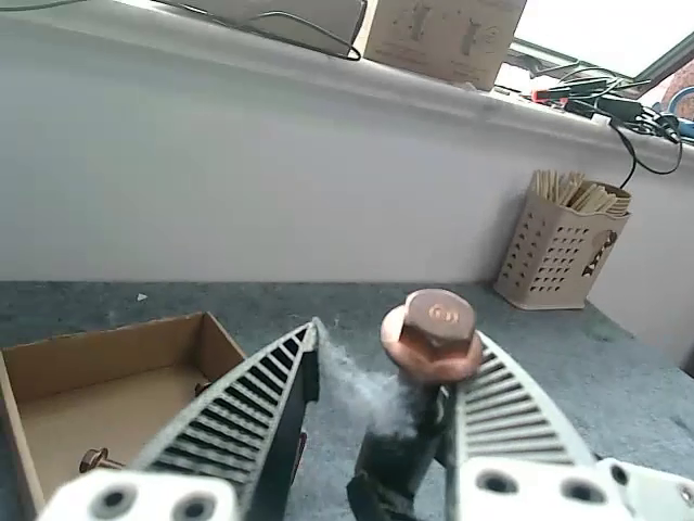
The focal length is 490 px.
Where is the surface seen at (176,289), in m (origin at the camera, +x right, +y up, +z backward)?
(-0.183, -0.031, -0.525)

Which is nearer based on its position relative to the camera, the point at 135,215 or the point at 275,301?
the point at 135,215

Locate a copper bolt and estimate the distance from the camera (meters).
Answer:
(433, 328), 0.107 meters

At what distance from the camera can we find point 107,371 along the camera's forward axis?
37.8 centimetres

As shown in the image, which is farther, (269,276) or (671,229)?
(671,229)

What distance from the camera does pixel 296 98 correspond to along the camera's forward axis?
494mm

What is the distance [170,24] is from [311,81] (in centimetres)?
13.5

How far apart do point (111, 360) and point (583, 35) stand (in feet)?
3.82

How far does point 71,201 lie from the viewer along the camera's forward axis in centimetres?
45.7

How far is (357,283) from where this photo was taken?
64.2 cm

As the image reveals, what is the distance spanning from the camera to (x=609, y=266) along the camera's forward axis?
82.6 cm

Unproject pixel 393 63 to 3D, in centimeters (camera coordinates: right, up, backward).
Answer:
(5.3, 22.4, -55.9)

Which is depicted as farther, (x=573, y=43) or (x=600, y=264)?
(x=573, y=43)

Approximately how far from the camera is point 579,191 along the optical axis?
2.242ft

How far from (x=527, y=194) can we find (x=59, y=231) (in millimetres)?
579

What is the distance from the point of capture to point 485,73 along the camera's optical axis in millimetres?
602

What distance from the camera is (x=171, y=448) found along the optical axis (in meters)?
0.09

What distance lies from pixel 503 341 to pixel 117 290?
445mm
